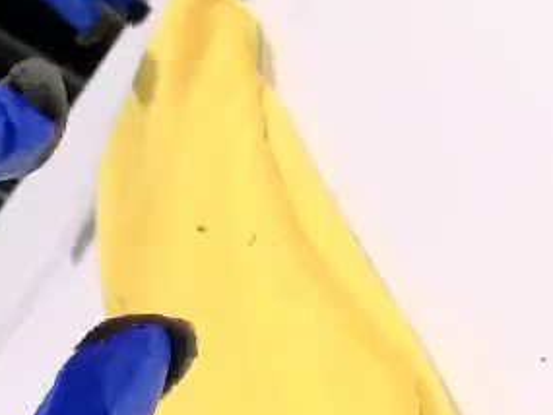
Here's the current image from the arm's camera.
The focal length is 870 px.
how far is pixel (352,154) from pixel (503,41) in real life
I need it in cm. Answer: 6.6 cm.
How distant is pixel (425,229) from pixel (487,57)? I need it in cm. Answer: 5.8 cm.
Report the depth value at pixel (365,303). I need it in cm. Answer: 24.7 cm.
Need depth of pixel (375,140) from the camera. I need it in cm. Answer: 29.8 cm.
Pixel (487,57) is how far from the camera? I need it in cm. Answer: 26.5 cm.
Which one is farther, camera-wise: pixel (425,229) or pixel (352,154)? Answer: Pixel (352,154).
From the camera's point of view, which is nearer: pixel (503,41) or pixel (520,255)? Answer: Pixel (520,255).
